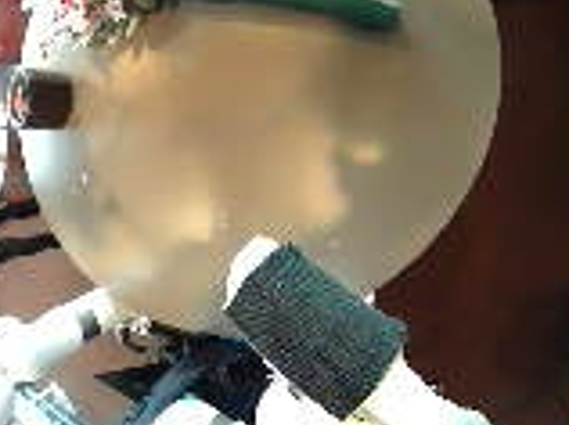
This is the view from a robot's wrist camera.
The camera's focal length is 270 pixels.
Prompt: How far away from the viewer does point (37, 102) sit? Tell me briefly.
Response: The depth is 32.0 centimetres.

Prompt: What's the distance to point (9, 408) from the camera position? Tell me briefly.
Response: It's about 21.4 centimetres away.

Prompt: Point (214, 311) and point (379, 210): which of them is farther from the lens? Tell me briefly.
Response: Point (214, 311), it's more distant.

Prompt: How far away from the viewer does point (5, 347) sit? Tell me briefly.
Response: About 25.2 centimetres.

